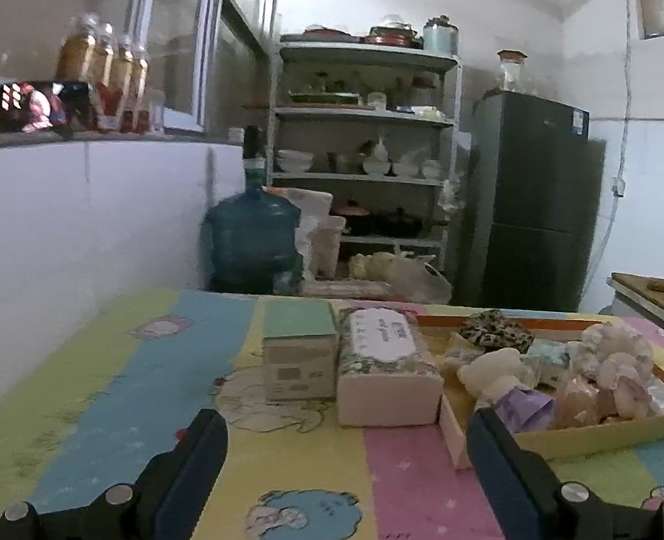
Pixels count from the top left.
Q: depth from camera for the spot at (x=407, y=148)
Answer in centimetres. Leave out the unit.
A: 222.6
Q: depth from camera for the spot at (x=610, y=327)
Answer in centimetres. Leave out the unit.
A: 32.8
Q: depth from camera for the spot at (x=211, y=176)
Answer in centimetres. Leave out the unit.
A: 114.6
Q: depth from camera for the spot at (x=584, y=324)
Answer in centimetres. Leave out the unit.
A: 46.4
